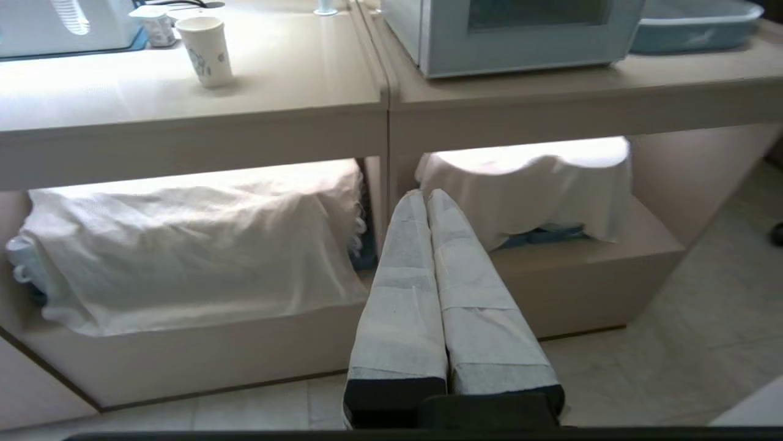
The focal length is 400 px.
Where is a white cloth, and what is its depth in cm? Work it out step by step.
Position in the image: (208, 248)
Edge pixels: (40, 265), (355, 234)
Apparent span = √((355 - 40)² + (265 - 234)²) = 317 px
True span ≈ 68.9 cm
Depth = focal length · true span / apparent span = 400 · 68.9 / 317 = 86.9 cm
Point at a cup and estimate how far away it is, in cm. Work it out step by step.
Position in the image: (202, 34)
Edge pixels: (188, 54), (226, 48)
Apparent span = √((226 - 188)² + (54 - 48)²) = 38 px
True span ≈ 5.8 cm
Depth = focal length · true span / apparent span = 400 · 5.8 / 38 = 61.1 cm
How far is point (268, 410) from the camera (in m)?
1.17
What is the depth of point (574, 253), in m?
1.09
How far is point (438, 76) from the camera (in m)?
0.68
